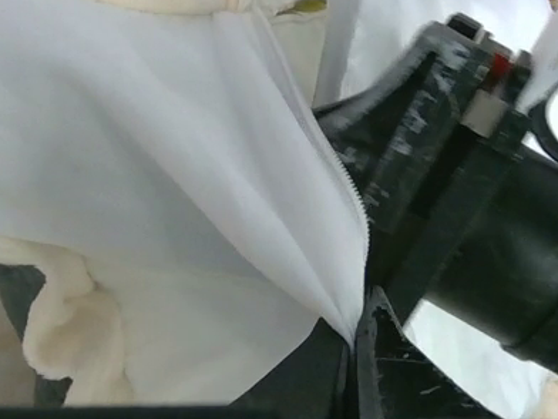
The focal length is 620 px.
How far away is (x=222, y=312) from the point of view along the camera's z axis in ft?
0.667

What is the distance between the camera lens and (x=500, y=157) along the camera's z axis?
14.2 cm

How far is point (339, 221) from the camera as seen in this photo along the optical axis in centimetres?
14.1

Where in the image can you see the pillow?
(308, 7)

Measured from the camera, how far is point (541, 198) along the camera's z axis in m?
0.158

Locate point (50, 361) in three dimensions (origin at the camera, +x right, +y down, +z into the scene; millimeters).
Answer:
(-79, 53, 226)

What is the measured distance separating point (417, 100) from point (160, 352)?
13.7 cm

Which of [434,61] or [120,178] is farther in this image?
[120,178]

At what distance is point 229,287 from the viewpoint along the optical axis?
0.196 metres

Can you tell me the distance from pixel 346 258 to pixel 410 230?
2.8 cm

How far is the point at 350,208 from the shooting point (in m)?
0.143

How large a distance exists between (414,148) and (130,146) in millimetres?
94

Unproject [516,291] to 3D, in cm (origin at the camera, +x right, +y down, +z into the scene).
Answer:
(6.4, 2.2, 16.0)

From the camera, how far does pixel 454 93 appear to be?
137mm

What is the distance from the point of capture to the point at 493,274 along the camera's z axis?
160 mm

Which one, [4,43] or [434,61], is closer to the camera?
[434,61]

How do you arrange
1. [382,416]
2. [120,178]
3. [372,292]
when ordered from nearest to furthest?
1. [382,416]
2. [372,292]
3. [120,178]

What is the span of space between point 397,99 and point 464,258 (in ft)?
0.156

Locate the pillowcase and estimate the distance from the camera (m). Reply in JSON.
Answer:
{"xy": [71, 121], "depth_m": 0.201}
